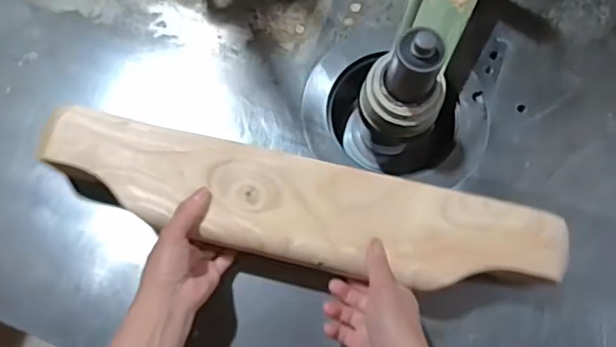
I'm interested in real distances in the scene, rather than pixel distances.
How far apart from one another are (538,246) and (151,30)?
498 millimetres

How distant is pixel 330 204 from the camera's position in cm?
50.7

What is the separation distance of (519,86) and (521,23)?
0.084 meters

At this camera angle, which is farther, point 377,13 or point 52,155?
point 377,13

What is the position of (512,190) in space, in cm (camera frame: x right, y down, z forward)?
(22.7, 1.9, 58.8)

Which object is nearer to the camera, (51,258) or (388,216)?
(388,216)

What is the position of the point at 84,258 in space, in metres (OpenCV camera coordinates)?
(-0.239, 0.091, 0.565)

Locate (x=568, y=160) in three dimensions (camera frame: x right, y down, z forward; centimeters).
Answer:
(29.5, -1.5, 60.0)

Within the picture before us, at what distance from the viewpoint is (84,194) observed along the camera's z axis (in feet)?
1.922

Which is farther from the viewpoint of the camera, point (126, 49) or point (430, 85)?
point (126, 49)

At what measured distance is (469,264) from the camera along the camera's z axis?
491 millimetres

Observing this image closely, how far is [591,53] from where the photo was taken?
64.5cm

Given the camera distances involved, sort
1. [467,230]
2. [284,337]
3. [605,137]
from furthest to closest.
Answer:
[605,137], [284,337], [467,230]

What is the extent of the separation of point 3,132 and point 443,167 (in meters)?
0.504

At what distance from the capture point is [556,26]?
0.653 m

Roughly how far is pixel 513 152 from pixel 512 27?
0.533 feet

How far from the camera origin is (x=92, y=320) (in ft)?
1.815

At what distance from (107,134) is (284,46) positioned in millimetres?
240

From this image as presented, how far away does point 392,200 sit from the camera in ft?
1.667

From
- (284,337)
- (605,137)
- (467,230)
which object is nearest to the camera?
(467,230)

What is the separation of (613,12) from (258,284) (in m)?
0.546

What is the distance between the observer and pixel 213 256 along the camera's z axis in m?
0.545

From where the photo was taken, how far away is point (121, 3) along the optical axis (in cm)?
65.8
